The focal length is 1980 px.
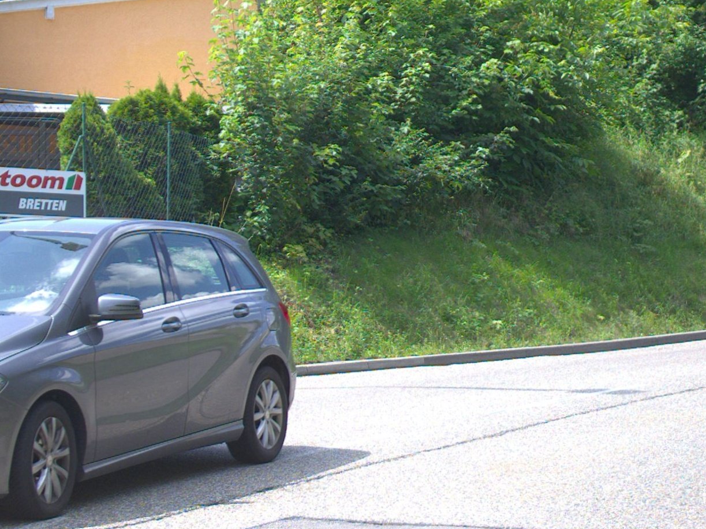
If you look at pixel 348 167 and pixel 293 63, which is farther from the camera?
pixel 293 63

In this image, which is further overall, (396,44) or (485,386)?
(396,44)

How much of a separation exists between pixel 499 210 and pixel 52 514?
17961 mm

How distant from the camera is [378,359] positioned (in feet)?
68.4

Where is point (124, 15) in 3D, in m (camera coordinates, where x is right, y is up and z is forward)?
(-3.93, 4.26, 34.09)

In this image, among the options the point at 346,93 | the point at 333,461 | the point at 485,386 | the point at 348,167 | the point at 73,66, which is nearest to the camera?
the point at 333,461

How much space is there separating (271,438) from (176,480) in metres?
1.11

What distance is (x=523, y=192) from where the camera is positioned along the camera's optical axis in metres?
28.4

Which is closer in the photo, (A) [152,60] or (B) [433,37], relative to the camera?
(B) [433,37]

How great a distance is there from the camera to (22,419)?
9.95 metres

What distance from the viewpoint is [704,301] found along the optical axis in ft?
95.2

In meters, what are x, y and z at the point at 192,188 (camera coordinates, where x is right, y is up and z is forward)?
(-1.87, 0.87, 23.04)

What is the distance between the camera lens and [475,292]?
25.1m

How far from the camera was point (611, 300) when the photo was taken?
2741 cm

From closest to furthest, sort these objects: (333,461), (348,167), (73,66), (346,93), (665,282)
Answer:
(333,461) < (348,167) < (346,93) < (665,282) < (73,66)

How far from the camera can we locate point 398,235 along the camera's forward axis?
1001 inches

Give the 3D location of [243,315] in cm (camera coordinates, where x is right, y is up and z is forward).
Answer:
(-67, -31, 1206)

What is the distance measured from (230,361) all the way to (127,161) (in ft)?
34.5

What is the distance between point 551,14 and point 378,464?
784 inches

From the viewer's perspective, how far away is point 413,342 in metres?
21.8

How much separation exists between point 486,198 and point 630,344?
4148 mm

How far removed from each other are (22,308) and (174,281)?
1.45 metres

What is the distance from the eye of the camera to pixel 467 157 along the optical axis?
26.3 metres
